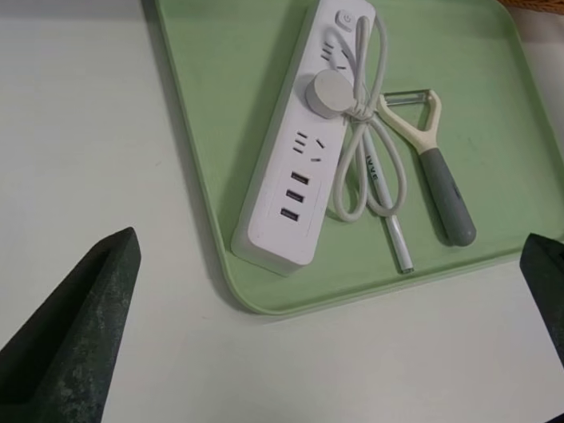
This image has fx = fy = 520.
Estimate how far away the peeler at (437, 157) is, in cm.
45.2
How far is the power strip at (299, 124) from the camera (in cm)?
37.0
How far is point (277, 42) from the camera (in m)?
0.403
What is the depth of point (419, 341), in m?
0.394
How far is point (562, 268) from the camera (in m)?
0.107
